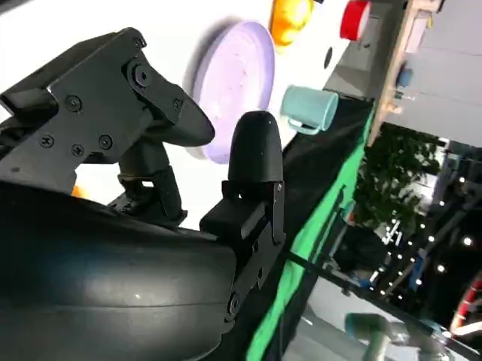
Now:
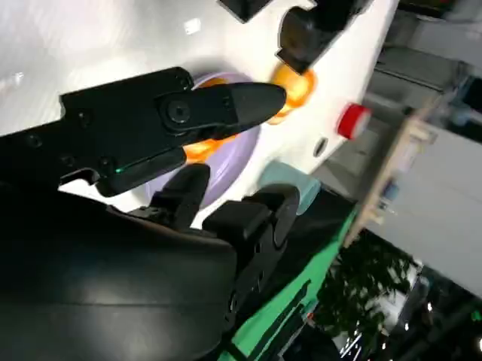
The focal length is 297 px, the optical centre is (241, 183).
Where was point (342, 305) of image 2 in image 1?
[376, 200]
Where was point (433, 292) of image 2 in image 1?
[463, 164]
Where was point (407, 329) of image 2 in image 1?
[442, 204]
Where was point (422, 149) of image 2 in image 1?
[430, 21]
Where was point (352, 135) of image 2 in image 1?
[359, 33]
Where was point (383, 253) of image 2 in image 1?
[408, 141]
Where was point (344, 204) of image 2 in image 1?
[361, 106]
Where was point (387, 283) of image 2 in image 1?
[416, 168]
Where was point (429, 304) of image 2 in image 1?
[461, 176]
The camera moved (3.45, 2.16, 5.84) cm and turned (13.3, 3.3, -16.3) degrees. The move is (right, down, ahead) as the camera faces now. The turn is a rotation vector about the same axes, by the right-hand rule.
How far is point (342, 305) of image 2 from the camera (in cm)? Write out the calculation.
Match in image 1: (376, 200)
Lens distortion: small
With the camera's turn undone = (376, 200) rotated by (-13.3, -3.3, 16.3) degrees = (342, 306)
Shift in y = 306 - 305 = 1 px, too small to triangulate
Depth ~ 353.9 cm
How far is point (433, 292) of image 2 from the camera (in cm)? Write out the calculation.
Match in image 1: (463, 164)
Lens distortion: small
With the camera's turn undone = (463, 164) rotated by (-13.3, -3.3, 16.3) degrees = (432, 293)
Shift in x = 432 - 433 = -1 px, too small to triangulate
Depth ~ 359.7 cm
